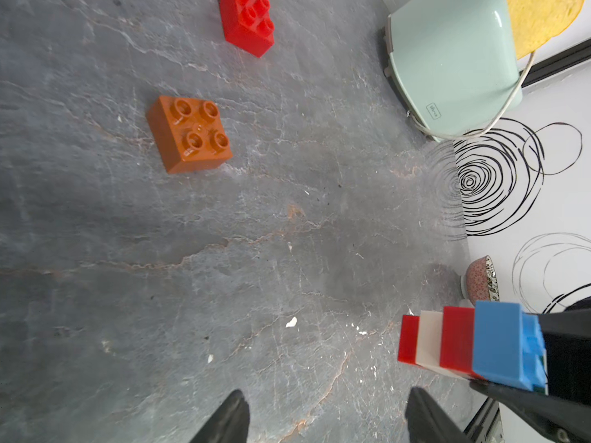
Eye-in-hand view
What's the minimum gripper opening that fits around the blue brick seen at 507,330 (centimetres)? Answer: About 3.5 cm.
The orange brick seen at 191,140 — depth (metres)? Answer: Close to 0.145 m.
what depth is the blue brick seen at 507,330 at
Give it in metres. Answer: It's roughly 0.124 m from the lens.
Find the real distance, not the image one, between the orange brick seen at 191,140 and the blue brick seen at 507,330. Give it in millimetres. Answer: I'd say 178 mm.
